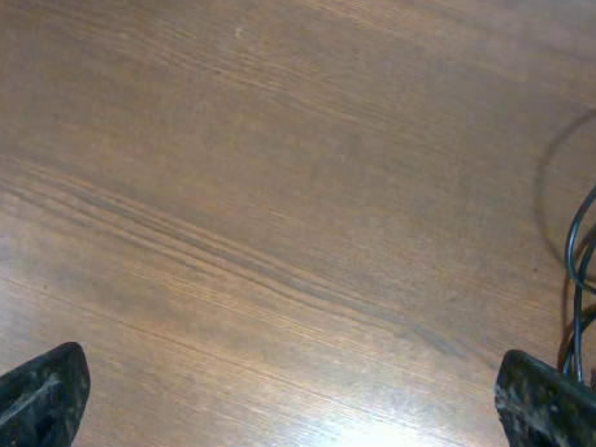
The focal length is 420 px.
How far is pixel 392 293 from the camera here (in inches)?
15.49

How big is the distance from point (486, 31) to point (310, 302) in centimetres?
31.9

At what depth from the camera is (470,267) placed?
0.400 m

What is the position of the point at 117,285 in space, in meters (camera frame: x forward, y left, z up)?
(0.380, 0.163, -0.056)

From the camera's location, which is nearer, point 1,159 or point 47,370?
point 47,370

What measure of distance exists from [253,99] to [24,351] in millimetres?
308

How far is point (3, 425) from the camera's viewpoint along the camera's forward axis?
0.068 metres

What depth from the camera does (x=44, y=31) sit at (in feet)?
1.290

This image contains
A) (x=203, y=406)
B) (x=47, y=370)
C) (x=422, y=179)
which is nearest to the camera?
(x=47, y=370)

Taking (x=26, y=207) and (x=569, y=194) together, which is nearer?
(x=26, y=207)

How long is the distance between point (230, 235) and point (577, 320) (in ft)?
1.110

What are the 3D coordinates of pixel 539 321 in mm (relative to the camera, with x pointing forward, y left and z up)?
(399, -230, -93)

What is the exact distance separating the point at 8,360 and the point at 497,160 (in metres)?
0.488

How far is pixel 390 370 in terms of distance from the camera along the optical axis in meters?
0.388

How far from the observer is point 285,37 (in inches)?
15.99

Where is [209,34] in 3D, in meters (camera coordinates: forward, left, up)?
(0.402, 0.085, 0.182)

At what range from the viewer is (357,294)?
0.392 m

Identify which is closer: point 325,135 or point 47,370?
point 47,370

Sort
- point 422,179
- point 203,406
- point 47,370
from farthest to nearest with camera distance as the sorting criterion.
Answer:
point 422,179
point 203,406
point 47,370

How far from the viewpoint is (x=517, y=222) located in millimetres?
406

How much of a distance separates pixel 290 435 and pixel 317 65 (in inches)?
13.59

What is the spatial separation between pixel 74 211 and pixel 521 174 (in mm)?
424

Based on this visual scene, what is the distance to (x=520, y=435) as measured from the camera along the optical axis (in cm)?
8.7
